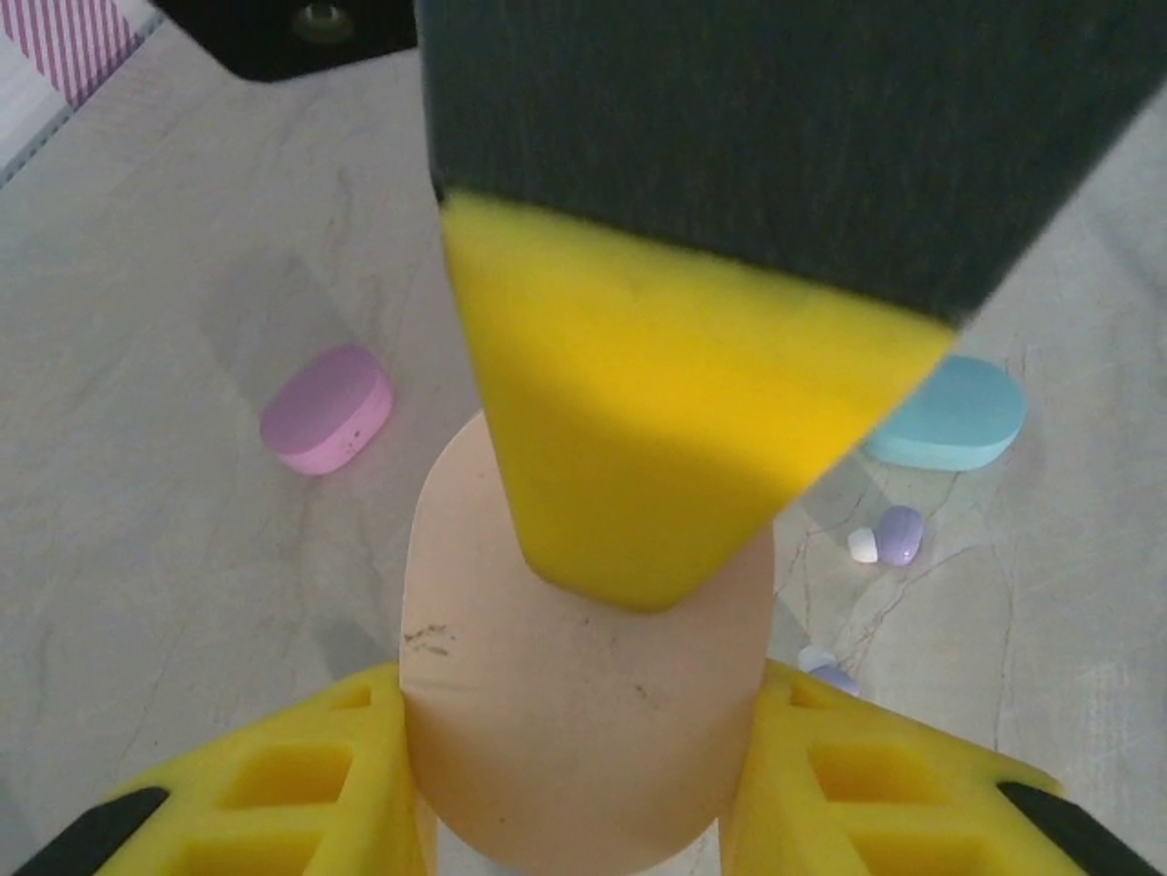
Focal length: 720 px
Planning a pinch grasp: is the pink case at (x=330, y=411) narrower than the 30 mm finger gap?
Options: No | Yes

No

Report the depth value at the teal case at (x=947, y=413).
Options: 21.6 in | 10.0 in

10.0 in

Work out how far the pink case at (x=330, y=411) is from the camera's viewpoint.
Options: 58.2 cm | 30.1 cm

30.1 cm

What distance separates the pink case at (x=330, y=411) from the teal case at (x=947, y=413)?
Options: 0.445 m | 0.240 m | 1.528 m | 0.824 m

0.240 m

